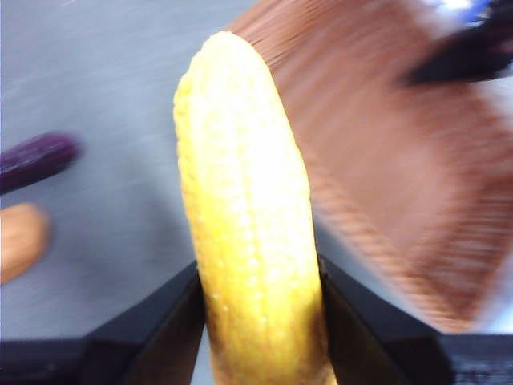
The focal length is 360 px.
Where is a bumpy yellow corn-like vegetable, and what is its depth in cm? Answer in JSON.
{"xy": [246, 190], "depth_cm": 9.5}
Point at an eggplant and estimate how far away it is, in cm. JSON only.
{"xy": [43, 156], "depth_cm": 39.2}
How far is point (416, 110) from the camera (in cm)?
39.1
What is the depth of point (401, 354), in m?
0.069
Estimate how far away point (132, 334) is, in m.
0.079
